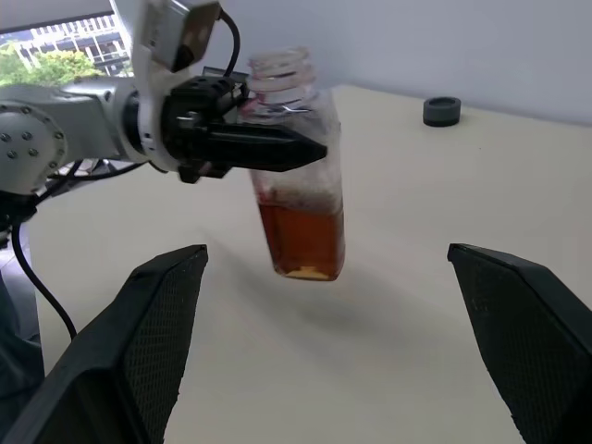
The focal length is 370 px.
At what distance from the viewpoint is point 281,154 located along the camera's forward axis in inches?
8.70

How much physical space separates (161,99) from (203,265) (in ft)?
0.56

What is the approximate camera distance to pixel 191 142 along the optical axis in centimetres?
23.3

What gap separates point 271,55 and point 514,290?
19.7 cm

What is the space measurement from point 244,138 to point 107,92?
4.09 inches

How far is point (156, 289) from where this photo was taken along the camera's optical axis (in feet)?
0.23

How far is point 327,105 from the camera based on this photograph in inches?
9.23

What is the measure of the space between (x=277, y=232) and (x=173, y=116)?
120 millimetres

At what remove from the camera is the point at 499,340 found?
0.08 metres

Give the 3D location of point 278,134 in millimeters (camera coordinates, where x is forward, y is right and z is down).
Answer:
(220, -5, -53)

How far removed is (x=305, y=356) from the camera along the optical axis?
30.9 centimetres

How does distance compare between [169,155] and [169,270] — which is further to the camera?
[169,155]

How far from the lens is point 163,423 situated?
7.1 centimetres

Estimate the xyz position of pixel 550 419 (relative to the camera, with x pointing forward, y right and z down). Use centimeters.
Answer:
(6.4, 4.7, 3.5)

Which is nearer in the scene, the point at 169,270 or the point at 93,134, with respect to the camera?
the point at 169,270

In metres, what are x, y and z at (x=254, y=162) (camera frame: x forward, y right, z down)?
(0.229, -0.020, -0.038)

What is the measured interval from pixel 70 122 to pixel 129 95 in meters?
0.04

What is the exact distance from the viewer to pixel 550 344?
6.3cm

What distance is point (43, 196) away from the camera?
27.9 centimetres

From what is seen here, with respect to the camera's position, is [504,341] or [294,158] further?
[294,158]

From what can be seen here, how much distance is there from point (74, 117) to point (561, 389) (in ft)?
0.92
